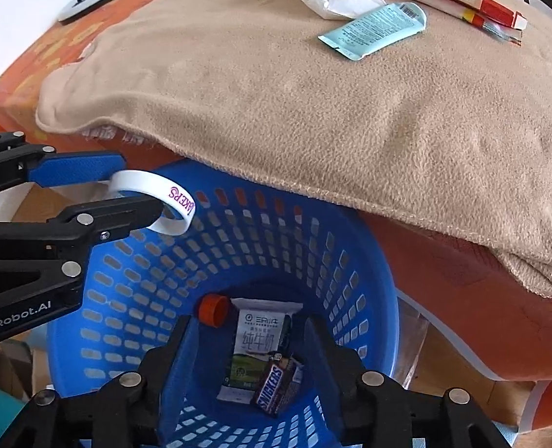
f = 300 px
The spot at pixel <470, 285> — depth? (in cm) Roughly is fine.

18

Less than 74 centimetres between the lens and the spot at pixel <253, 343>? Answer yes or no.

Yes.

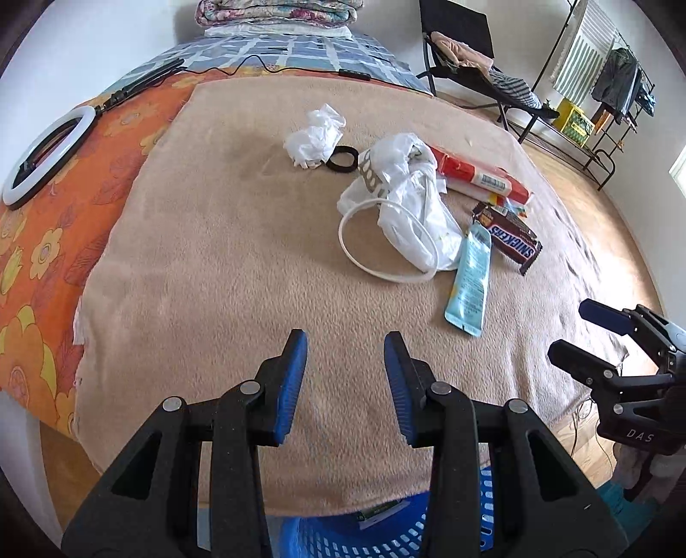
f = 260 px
The spot at pixel <232, 148> — depth? (in cm) Roughly is fine.

23

Less than 21 centimetres between the lens and the spot at pixel <192, 326>? Answer yes or no.

Yes.

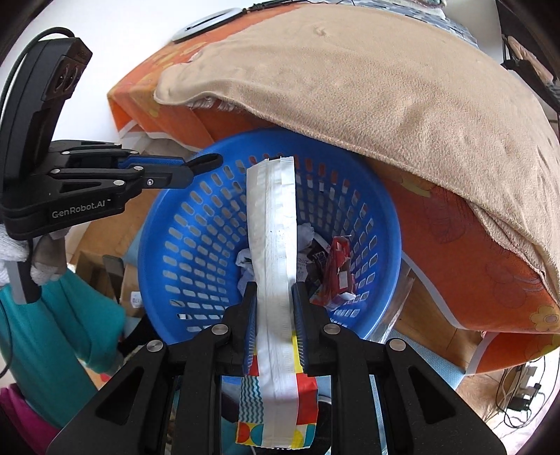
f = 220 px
The spot at pixel <298, 398> — depth? (in cm) Roughly is fine.

8

Less than 10 centimetres between the lens and the spot at pixel <350, 326>? Answer yes or no.

No.

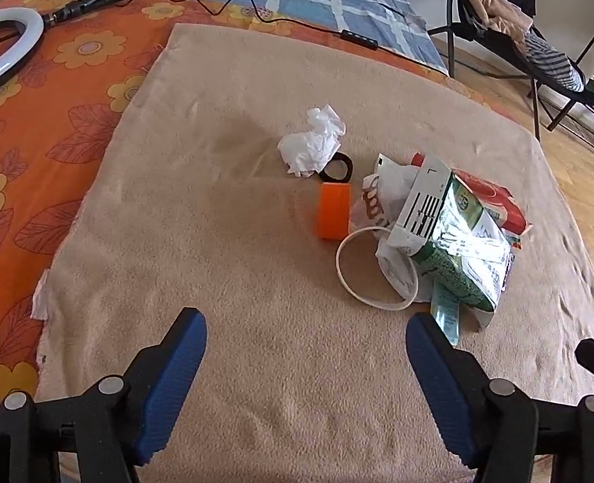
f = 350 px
The spot at pixel <466, 378> — depth? (in cm) Roughly is fine.

8

Less than 20 centimetres between the lens and the spot at pixel <259, 312>? Answer yes or no.

No.

